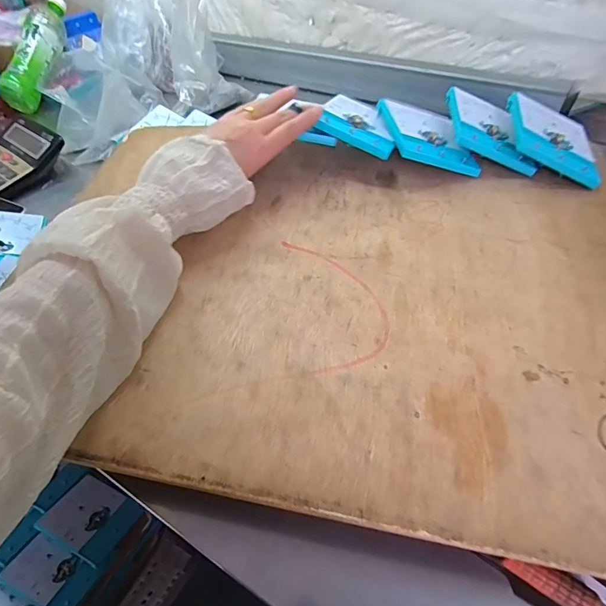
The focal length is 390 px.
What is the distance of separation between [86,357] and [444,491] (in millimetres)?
251

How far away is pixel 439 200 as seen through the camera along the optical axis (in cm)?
44.8

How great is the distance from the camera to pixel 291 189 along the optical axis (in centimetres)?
46.6

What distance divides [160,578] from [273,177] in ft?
2.537

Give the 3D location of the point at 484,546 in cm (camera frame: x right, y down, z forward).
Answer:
(10.6, 14.4, 22.8)

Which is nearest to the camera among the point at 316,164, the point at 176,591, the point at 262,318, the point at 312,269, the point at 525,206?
the point at 262,318

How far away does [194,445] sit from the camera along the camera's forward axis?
0.262 metres

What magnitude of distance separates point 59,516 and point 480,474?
1.800 feet

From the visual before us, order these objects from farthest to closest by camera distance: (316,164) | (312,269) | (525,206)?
(316,164), (525,206), (312,269)

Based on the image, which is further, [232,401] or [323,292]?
[323,292]

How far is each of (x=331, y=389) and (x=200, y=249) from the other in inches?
7.98

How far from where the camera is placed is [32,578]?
437mm

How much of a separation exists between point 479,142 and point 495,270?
16.8 centimetres

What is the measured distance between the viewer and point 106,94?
1.916 ft

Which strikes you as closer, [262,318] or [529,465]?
[529,465]

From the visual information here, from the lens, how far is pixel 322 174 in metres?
0.484

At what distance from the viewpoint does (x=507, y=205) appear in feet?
1.457

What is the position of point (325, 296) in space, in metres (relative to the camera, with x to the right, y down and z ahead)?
(0.019, -0.004, 0.358)

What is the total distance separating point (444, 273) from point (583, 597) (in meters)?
0.252

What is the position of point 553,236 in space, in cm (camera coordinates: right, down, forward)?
(24.0, -6.1, 41.1)

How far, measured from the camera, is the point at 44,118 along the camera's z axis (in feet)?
2.539

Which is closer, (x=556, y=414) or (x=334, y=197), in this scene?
(x=556, y=414)

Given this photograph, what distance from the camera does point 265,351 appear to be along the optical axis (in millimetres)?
318
